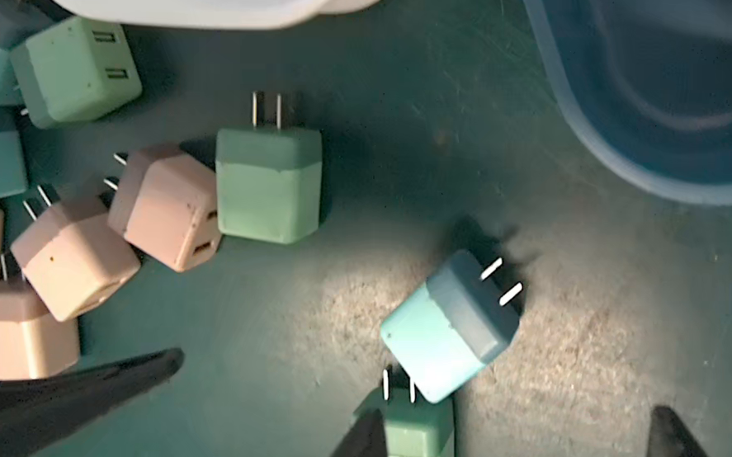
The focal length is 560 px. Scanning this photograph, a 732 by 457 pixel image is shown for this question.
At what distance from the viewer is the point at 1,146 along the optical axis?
0.35m

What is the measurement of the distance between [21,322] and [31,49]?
130 millimetres

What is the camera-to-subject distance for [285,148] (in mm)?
258

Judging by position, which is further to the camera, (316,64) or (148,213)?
(148,213)

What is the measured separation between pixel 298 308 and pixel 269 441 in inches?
2.77

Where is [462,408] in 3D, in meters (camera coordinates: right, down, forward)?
(0.048, 0.077, 0.271)

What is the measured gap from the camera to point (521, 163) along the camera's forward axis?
0.23 m

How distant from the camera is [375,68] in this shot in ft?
0.84

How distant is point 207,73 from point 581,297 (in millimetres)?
208

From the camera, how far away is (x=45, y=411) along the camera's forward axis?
0.18m

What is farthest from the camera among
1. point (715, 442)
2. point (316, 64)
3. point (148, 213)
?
point (148, 213)

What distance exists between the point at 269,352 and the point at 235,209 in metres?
0.08

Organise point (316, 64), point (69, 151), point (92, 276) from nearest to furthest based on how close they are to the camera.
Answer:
point (316, 64) < point (92, 276) < point (69, 151)

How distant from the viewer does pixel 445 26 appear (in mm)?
236

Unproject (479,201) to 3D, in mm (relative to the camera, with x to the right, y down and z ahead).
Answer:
(51, -12, 246)

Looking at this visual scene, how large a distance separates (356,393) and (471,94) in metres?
0.15

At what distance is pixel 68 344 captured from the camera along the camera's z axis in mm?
363

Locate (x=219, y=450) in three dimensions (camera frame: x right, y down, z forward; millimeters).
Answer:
(-71, 106, 340)

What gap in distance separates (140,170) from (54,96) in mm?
58

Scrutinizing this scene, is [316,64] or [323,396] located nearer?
[316,64]

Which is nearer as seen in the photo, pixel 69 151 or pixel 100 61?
pixel 100 61

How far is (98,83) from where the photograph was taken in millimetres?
297

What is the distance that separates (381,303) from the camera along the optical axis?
27.9cm
